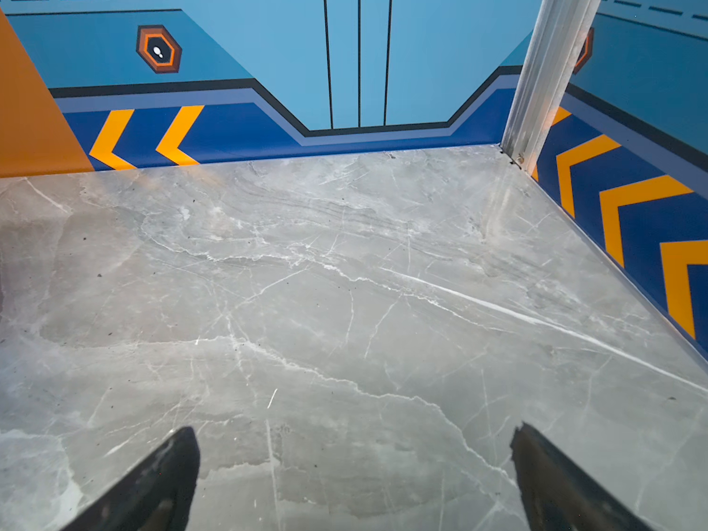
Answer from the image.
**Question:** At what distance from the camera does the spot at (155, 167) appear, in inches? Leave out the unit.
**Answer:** 15.4

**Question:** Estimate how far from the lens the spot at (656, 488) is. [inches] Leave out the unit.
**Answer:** 6.4

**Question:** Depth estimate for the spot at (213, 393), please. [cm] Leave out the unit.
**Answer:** 19.8

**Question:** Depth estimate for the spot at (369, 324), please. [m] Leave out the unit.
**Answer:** 0.232

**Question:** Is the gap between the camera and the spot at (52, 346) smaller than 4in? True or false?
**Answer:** false

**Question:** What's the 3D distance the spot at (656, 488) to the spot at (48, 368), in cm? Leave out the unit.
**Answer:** 36.2

